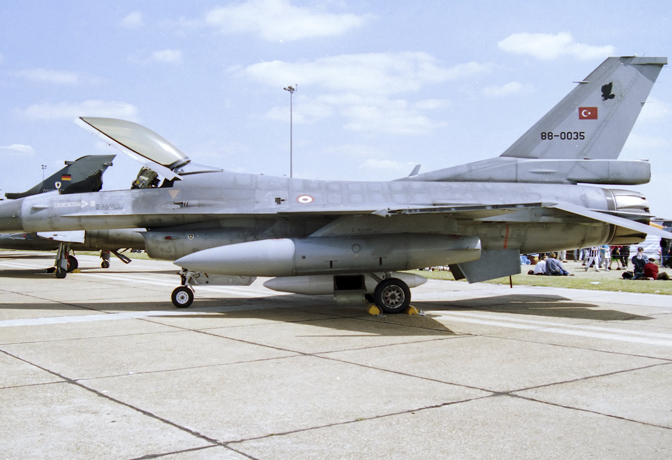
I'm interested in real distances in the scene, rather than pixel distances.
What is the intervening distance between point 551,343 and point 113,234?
15.3 metres

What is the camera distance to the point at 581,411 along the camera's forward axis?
4.58 m

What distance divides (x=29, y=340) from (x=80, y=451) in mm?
4478

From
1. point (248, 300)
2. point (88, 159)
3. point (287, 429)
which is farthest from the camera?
point (88, 159)

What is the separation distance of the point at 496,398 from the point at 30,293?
11950 millimetres

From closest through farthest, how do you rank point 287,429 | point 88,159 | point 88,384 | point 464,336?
1. point 287,429
2. point 88,384
3. point 464,336
4. point 88,159

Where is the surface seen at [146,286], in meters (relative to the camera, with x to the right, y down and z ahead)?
(-5.01, 1.50, 15.58)

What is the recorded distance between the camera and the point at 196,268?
9572 millimetres

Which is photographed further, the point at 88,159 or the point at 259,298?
the point at 88,159

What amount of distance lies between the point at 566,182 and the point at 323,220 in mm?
4784

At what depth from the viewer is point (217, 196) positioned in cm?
1059

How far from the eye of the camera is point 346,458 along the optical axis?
11.6ft

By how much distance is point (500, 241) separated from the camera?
37.0ft

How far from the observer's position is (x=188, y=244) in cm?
1052

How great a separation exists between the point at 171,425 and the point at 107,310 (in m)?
7.06

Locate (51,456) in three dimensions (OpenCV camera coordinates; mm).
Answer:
(-1718, 1364, 3502)

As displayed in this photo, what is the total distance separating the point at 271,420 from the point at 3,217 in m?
9.04

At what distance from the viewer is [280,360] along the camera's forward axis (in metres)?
6.37

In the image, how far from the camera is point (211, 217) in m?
10.6

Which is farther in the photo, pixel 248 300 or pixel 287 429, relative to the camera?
pixel 248 300

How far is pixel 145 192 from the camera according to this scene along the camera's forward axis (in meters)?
10.7

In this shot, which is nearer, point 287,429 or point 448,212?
point 287,429

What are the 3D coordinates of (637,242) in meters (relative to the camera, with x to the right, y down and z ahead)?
(5.76, 0.23, 11.61)
